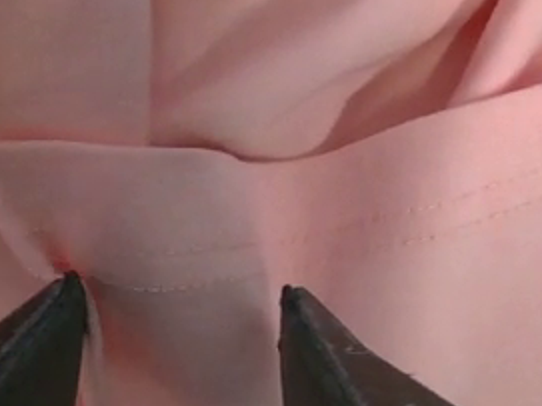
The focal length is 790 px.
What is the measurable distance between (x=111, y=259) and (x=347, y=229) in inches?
2.04

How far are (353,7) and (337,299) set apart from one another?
62 mm

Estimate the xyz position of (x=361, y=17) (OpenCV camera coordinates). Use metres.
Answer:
(0.019, -0.039, 0.167)

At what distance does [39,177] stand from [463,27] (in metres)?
0.10

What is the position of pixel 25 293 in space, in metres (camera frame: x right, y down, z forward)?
(-0.048, 0.017, 0.149)

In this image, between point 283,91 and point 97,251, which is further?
point 283,91

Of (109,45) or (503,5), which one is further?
(503,5)

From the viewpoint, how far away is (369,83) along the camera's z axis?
180 mm

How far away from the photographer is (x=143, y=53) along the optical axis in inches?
5.53

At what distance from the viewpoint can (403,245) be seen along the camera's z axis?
16.7 centimetres

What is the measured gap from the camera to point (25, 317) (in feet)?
0.39

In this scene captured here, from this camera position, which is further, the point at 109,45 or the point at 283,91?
the point at 283,91

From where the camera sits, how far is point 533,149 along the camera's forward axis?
16.6 centimetres

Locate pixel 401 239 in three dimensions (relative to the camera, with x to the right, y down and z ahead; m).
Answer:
(0.027, 0.008, 0.167)

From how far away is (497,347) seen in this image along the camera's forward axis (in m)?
0.17

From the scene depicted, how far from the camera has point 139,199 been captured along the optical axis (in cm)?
14.5

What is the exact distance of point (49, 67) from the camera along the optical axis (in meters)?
0.13

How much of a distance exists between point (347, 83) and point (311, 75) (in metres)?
0.01

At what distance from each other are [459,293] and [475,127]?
0.114 ft

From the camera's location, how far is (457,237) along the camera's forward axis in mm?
166
